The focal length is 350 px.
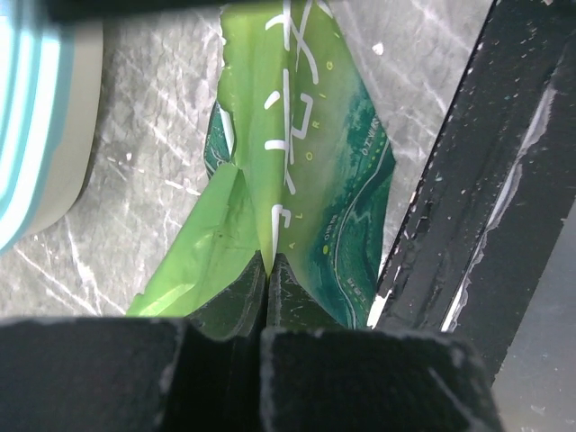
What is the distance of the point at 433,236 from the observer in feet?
0.975

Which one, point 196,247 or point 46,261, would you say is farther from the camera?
point 46,261

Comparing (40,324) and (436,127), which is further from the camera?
(436,127)

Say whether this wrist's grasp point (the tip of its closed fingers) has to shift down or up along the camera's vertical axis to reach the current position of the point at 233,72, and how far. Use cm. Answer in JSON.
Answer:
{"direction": "up", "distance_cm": 7.6}

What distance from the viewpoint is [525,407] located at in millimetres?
292

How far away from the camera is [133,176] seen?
33.1 cm

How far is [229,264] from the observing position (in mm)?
167

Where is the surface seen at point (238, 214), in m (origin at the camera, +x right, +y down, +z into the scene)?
(-0.024, -0.002, 0.171)

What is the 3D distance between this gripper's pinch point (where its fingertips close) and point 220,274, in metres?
0.031

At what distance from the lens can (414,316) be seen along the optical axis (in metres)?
0.302

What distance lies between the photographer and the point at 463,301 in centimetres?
29.3

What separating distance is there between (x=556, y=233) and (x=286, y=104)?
271mm

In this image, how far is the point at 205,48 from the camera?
316 millimetres

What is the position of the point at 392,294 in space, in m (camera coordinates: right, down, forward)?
(0.092, 0.066, 0.305)

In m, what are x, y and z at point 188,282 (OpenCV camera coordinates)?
(-0.047, 0.030, 0.167)

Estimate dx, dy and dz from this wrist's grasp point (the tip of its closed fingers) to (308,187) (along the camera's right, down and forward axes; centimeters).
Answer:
(1.5, -3.1, 0.8)

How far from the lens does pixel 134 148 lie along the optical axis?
0.329m

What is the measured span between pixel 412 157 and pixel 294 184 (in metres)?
0.186

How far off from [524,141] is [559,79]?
0.054 metres

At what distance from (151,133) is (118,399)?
33.0 cm

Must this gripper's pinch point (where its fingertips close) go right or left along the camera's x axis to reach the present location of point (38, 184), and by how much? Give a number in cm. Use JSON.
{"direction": "left", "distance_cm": 16.9}

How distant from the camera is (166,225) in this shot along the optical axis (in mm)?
329

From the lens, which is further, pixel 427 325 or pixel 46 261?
pixel 46 261

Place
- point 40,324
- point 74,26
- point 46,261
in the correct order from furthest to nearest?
point 46,261 → point 74,26 → point 40,324

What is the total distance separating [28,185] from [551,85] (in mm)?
400

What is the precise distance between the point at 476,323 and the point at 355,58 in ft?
0.807

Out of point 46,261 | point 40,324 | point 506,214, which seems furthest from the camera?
point 46,261
